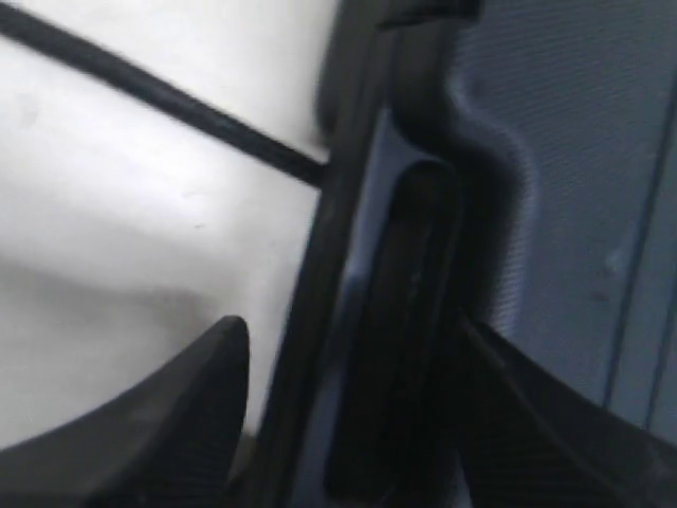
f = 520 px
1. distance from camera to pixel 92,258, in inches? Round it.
~5 inches
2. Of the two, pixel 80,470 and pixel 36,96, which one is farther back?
Pixel 36,96
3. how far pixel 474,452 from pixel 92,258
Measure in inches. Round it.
~4 inches
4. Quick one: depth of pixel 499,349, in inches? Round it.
~4 inches
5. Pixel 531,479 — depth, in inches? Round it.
~3 inches
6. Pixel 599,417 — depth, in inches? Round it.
~3 inches
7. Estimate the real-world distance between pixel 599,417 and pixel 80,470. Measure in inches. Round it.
~3 inches
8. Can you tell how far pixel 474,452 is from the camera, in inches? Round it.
~4 inches
